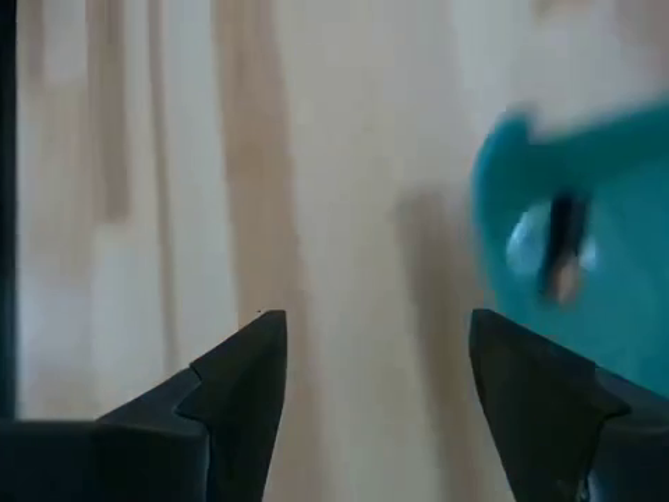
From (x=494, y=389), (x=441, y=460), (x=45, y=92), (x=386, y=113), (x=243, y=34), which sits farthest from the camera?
(x=45, y=92)

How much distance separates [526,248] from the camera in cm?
20.9

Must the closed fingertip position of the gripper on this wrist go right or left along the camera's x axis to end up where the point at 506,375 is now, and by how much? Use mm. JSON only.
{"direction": "right", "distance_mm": 22}

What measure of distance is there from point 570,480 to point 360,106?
0.689 ft

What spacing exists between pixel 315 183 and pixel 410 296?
7.8 centimetres

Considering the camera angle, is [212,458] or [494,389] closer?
[212,458]

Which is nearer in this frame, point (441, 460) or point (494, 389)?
point (494, 389)

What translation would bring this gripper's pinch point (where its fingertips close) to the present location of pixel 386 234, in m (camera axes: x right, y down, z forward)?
(0.016, -0.027, 0.120)

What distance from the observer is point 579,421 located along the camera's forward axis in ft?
0.210

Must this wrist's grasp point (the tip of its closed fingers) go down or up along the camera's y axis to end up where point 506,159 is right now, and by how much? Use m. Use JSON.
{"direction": "up", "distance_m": 0.051}

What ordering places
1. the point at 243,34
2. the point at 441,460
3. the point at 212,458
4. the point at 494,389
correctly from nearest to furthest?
the point at 212,458 < the point at 494,389 < the point at 441,460 < the point at 243,34

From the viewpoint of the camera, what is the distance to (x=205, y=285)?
0.809 feet

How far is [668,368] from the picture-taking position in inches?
7.47

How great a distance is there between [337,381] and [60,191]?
208 millimetres

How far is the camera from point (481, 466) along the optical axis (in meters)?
0.202

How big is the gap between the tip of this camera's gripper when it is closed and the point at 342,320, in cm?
11.9

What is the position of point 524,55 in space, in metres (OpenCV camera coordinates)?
(0.096, -0.099, 0.227)

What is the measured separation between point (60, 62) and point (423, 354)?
29.5 centimetres

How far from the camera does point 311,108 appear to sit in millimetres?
249

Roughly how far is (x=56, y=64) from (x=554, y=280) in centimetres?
32.8

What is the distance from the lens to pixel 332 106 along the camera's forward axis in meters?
0.246

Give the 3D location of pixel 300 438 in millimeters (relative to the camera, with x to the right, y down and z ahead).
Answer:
(-17, 93, 222)

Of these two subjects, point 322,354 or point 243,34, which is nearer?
point 322,354

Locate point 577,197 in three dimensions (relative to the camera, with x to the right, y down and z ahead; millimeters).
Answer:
(111, -24, 204)

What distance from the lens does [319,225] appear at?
0.237m

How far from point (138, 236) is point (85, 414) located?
104mm

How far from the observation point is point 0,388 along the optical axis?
0.870 ft
